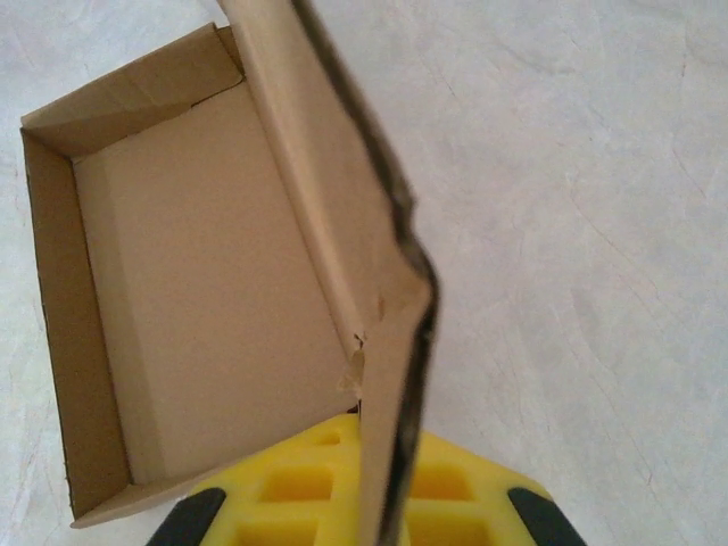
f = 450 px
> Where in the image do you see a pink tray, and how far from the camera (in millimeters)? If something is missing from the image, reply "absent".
absent
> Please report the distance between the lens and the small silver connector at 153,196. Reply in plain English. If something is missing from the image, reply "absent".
absent
> Find an open tray and give the pixel. If something is missing from the image, reply "absent".
195,262
> Report the depth value at the surface at 288,451. Reply in plain English.
The surface at 288,451 lies at roughly 76 millimeters from the camera.
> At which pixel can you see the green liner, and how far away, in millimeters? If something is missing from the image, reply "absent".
absent
